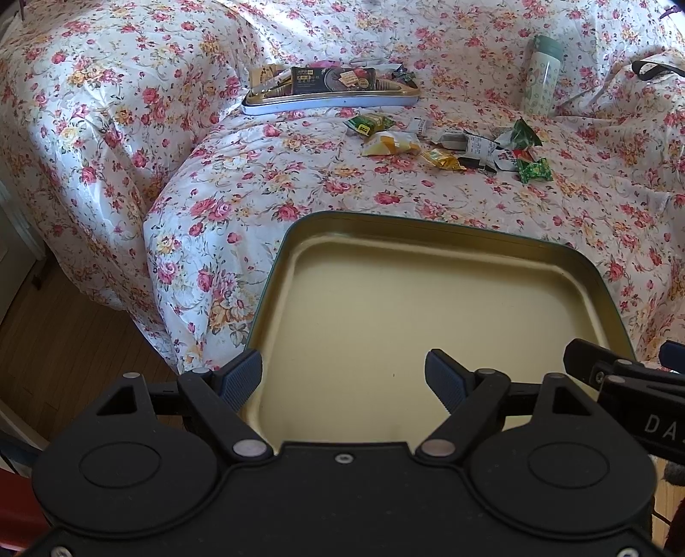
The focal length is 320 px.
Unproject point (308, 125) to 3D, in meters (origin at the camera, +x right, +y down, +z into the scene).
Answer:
(-0.055, -0.230, 0.436)

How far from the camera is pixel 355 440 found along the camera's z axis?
0.190m

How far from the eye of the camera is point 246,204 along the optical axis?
319mm

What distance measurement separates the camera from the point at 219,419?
6.8cm

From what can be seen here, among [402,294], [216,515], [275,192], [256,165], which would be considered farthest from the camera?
[256,165]

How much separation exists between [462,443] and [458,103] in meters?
0.579

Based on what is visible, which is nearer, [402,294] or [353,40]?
[402,294]

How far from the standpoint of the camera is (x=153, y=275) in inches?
12.67

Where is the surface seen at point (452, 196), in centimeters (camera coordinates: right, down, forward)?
(11.6, -9.0, 32.5)

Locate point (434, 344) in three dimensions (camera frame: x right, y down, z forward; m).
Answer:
(0.068, 0.050, 0.234)

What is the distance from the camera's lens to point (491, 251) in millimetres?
283

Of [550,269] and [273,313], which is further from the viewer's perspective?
[550,269]

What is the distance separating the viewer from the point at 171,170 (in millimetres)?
417

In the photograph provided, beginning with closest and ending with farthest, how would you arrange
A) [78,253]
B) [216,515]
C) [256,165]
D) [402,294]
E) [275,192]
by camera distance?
[216,515], [402,294], [275,192], [256,165], [78,253]

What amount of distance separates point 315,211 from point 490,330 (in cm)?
19.7

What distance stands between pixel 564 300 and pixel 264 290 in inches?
10.79

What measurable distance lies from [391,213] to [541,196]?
19.9cm

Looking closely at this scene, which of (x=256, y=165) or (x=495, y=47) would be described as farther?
(x=495, y=47)

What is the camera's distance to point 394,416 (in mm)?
200

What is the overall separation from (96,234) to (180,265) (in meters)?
0.161

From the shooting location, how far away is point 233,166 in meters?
0.368

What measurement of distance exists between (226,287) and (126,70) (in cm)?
34.0

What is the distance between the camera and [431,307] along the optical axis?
0.254 meters
